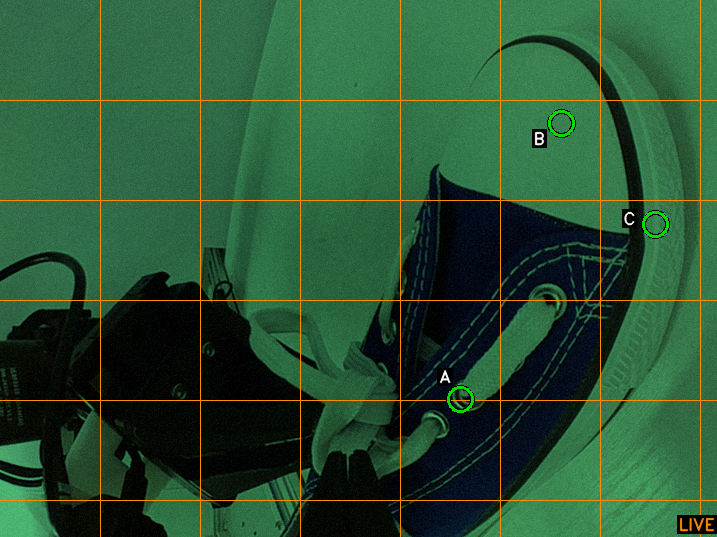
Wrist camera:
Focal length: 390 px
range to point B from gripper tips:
3.9 inches
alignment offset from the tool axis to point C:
right by 2.7 inches, up by 2.6 inches
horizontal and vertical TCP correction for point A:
right by 1.1 inches, up by 0.5 inches
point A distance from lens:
3.8 inches
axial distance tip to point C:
0.2 inches
